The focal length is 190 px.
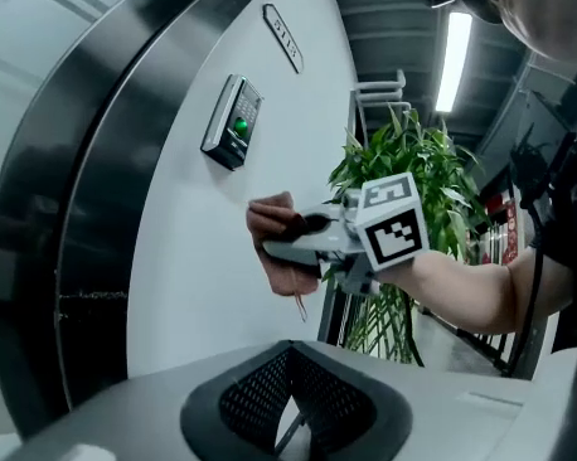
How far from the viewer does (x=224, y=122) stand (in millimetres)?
311

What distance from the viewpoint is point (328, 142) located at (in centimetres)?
93.5

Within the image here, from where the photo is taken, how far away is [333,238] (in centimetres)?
21.5

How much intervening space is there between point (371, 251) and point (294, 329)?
0.611 metres

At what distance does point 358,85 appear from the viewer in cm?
190.5

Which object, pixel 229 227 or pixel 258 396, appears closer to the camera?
pixel 258 396

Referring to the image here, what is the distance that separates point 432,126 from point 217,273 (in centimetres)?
358.8

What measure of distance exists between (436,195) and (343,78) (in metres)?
1.325

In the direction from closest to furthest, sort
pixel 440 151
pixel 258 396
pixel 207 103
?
pixel 258 396
pixel 207 103
pixel 440 151

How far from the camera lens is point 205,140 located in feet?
1.011

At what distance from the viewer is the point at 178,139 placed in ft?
0.888

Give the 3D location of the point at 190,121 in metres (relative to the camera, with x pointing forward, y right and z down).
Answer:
(0.286, -0.165, -0.188)

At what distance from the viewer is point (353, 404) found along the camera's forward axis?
5.3 cm

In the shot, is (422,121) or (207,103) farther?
(422,121)

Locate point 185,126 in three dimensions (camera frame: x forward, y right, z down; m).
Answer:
(0.279, -0.169, -0.176)

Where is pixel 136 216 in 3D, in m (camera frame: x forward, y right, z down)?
(0.194, -0.181, -0.021)

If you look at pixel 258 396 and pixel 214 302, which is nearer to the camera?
pixel 258 396

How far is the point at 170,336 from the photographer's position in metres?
0.253

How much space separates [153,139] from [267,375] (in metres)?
0.281

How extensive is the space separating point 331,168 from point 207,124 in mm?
789

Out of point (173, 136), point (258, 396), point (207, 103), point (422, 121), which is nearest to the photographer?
point (258, 396)

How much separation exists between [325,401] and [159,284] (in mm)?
279

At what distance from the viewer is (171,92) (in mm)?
216
